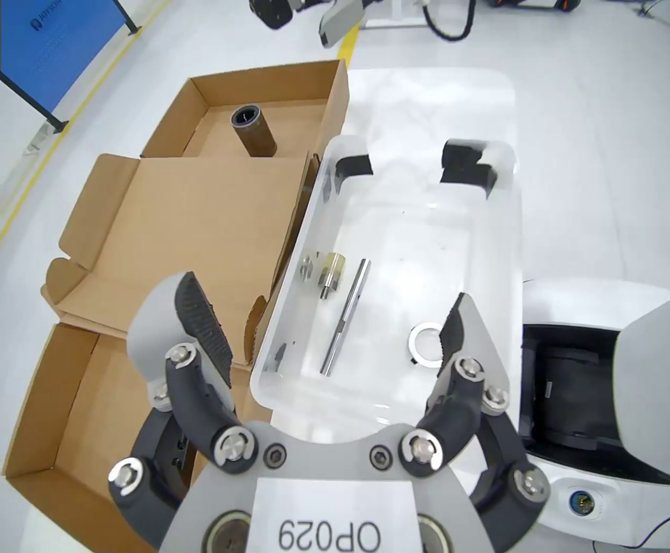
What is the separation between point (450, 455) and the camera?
62mm

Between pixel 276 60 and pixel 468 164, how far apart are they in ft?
7.050

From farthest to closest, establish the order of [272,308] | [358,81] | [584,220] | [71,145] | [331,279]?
1. [71,145]
2. [584,220]
3. [358,81]
4. [331,279]
5. [272,308]

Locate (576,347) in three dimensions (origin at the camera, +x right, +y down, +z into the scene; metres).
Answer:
(0.620, 0.163, 0.573)

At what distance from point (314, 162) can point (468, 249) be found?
9.08 inches

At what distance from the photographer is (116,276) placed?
348mm

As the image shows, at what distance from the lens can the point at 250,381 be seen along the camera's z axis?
0.214 metres

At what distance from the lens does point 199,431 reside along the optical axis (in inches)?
2.56

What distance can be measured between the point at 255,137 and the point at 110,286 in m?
0.308

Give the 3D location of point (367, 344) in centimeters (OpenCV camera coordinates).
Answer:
(5.3, 7.4, 29.6)

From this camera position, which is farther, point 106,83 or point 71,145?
point 106,83

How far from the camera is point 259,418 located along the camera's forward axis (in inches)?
10.33

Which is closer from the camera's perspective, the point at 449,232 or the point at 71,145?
the point at 449,232

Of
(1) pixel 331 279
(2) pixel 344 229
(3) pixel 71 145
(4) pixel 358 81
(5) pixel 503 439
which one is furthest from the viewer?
(3) pixel 71 145

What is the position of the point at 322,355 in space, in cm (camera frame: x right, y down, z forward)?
(-0.1, 8.9, 30.1)

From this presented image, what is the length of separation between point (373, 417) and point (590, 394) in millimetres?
618

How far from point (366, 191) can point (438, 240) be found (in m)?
0.127

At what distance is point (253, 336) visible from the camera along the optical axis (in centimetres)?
24.5

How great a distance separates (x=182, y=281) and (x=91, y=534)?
36.7 cm

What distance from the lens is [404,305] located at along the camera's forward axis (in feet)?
0.998

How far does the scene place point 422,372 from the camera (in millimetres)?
275

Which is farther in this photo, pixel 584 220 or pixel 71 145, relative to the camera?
pixel 71 145

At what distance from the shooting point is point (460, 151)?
0.262 m
